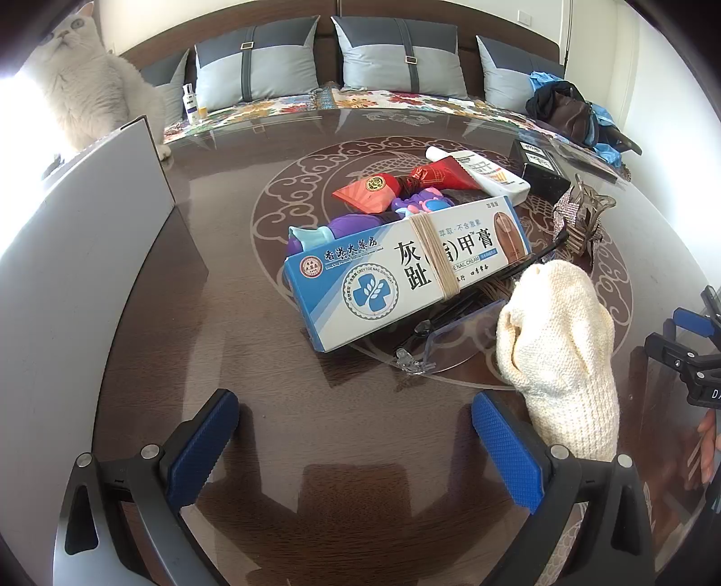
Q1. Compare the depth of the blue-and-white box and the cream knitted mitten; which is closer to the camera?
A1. cream knitted mitten

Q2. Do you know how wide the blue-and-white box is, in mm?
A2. 41

